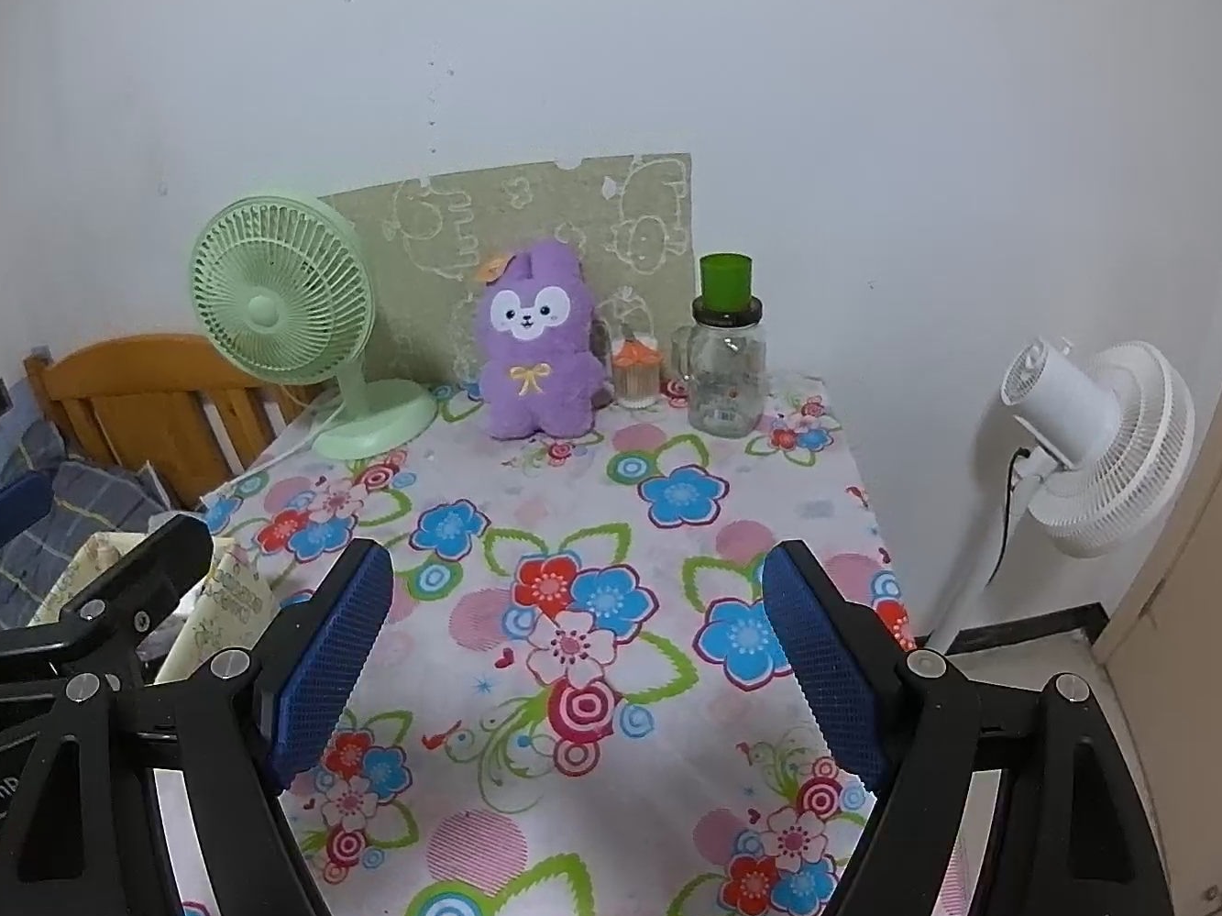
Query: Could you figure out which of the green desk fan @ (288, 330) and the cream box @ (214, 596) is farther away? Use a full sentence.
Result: Between the green desk fan @ (288, 330) and the cream box @ (214, 596), the more distant from the lens is the green desk fan.
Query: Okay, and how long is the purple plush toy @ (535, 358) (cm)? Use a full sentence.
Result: The physical length of the purple plush toy @ (535, 358) comes to roughly 22.4cm.
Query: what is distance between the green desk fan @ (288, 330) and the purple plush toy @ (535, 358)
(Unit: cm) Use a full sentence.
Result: The green desk fan @ (288, 330) and the purple plush toy @ (535, 358) are 26.1cm apart.
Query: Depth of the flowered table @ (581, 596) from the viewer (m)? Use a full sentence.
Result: From the lens, the flowered table @ (581, 596) is about 0.423m away.
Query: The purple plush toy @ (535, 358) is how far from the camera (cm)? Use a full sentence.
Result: From where the picture was taken, the purple plush toy @ (535, 358) is about 60.1cm away.
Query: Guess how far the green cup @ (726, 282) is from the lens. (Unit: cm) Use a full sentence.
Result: Seen from the camera, the green cup @ (726, 282) lies at a depth of 51.8cm.
